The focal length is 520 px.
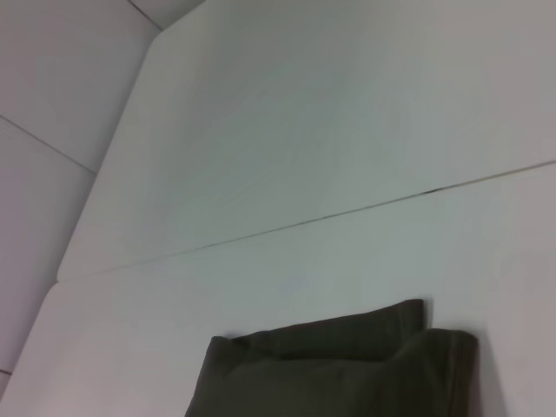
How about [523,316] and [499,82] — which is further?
[499,82]

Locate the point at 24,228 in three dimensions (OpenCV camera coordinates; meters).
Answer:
(-0.445, 0.032, 0.915)

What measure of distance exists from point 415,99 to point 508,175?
14.5cm

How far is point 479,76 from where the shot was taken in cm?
47.9

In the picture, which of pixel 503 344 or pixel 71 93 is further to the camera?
pixel 71 93

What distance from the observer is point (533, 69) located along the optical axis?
441 millimetres

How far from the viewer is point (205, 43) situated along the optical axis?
3.188 feet

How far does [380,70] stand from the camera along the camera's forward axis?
0.58 m

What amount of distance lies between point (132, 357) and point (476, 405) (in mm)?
422

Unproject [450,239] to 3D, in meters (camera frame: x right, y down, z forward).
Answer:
(0.131, 0.023, 0.414)

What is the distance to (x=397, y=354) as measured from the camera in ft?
1.27

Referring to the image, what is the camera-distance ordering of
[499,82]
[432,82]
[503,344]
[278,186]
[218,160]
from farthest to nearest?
[218,160] > [278,186] > [432,82] > [499,82] > [503,344]

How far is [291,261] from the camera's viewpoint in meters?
0.52

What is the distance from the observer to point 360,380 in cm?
39.5

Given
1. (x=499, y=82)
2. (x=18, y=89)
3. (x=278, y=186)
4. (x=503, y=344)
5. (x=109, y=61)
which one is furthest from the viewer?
(x=109, y=61)

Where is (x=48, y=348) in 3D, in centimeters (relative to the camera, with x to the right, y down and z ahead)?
(-35.2, 20.7, 79.6)

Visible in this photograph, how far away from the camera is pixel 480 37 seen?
1.644ft

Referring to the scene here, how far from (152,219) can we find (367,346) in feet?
1.47

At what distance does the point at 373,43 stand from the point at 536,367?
1.348 feet

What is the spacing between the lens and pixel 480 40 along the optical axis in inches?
19.68

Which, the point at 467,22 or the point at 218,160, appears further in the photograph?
the point at 218,160

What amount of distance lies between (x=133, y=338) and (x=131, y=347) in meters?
0.01

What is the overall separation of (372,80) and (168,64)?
0.59 m
